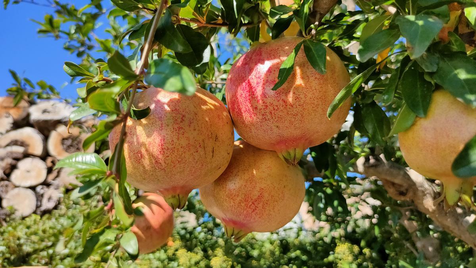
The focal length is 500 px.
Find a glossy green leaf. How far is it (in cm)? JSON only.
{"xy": [416, 89], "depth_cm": 35.4}
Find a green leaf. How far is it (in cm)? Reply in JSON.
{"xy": [350, 89], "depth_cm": 36.3}
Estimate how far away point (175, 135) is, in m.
0.38
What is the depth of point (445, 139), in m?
0.34
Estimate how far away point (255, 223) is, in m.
0.48
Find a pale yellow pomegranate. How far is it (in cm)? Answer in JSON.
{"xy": [287, 103], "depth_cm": 39.1}
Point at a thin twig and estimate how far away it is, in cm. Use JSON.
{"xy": [214, 24], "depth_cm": 44.0}
